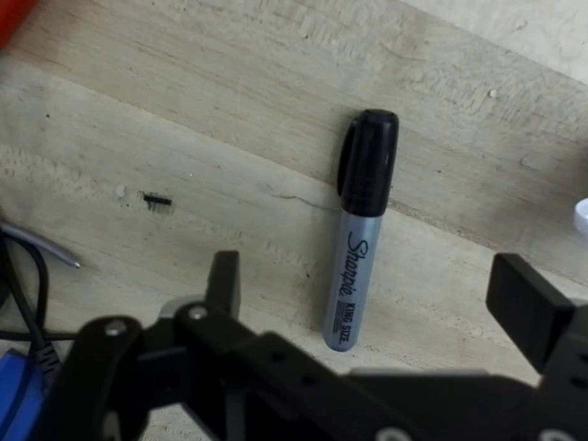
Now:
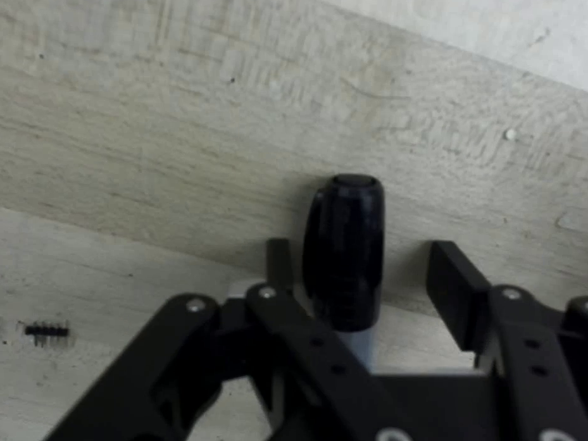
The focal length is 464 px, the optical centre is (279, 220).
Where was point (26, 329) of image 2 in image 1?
[144, 197]
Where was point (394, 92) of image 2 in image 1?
[414, 55]
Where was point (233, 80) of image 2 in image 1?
[306, 37]
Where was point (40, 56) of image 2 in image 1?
[184, 9]
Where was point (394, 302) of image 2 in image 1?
[397, 207]
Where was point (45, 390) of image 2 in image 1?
[149, 243]
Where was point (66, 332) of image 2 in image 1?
[169, 202]
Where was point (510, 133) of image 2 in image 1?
[493, 93]
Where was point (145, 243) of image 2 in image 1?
[232, 144]
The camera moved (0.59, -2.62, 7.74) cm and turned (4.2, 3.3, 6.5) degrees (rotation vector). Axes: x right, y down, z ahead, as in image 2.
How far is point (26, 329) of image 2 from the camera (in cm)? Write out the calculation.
Same point in image 1: (144, 197)
Lens distortion: small
Corrected for the turn = (144, 197) rotated by (-4.2, -3.3, -6.5) degrees = (115, 248)
Disparity in x = 115 - 26 = 89 px
Pixels from centre = 115 - 279 = -164 px
Depth = (focal length * move right - pixels from centre * move ahead) / disparity = (464 * 0.59 - (-164) * 7.74) / 89 = (273.76 - (-1269.36)) / 89 = 1543.12 / 89 = 17.3 cm
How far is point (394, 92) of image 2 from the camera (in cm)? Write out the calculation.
Same point in image 1: (414, 55)
Lens distortion: small
Corrected for the turn = (414, 55) rotated by (-4.2, -3.3, -6.5) degrees = (366, 82)
Disparity in x = 366 - 394 = -28 px
Pixels from centre = 366 - 279 = 87 px
Depth = (focal length * move right - pixels from centre * move ahead) / disparity = (464 * 0.59 - 87 * 7.74) / (-28) = (273.76 - 673.38) / (-28) = -399.62 / (-28) = 14.3 cm
